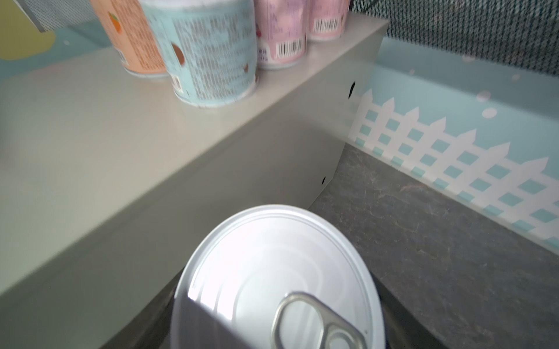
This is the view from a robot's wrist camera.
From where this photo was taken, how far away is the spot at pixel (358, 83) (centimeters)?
around 30.0 cm

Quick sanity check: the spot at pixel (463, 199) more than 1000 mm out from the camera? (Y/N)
N

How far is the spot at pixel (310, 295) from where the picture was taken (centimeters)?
around 7.0 cm

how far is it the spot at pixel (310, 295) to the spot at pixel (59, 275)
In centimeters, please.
around 11.8 cm

